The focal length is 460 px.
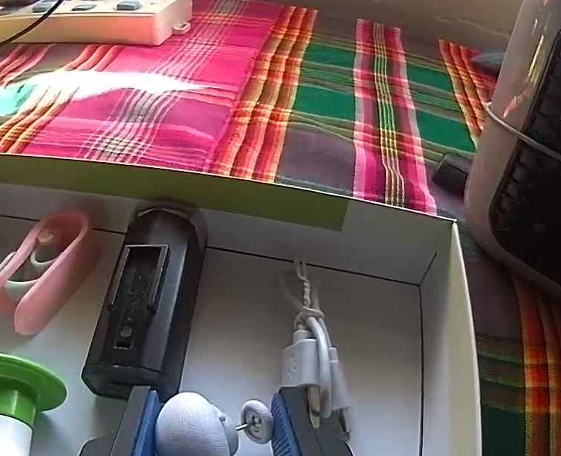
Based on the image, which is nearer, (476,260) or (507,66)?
(507,66)

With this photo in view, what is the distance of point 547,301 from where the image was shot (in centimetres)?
17.6

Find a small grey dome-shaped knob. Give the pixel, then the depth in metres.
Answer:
(196, 442), 0.095 metres

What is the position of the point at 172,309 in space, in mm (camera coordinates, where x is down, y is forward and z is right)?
(24, 129, -31)

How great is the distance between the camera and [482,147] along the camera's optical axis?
0.570ft

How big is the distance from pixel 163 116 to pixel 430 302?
165 mm

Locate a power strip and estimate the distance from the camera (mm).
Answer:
[65,16], 305 mm

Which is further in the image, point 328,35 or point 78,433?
point 328,35

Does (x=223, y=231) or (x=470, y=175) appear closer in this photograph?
(x=223, y=231)

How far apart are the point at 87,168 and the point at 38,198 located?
0.029m

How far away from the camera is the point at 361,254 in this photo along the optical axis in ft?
0.530

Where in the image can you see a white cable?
(311, 352)

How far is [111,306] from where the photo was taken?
126 mm

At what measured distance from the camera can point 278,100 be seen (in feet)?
0.875

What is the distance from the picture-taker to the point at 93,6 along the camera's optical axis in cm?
31.1

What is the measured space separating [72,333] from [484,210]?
6.36 inches

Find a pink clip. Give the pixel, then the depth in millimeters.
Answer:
(39, 270), 141 millimeters

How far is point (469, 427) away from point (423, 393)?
0.129 feet

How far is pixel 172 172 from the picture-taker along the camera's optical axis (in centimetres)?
15.2

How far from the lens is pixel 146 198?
0.158 metres

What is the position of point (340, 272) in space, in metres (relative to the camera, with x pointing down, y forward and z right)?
(0.016, 0.170, 0.022)

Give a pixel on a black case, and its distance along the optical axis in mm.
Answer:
(151, 300), 127 mm
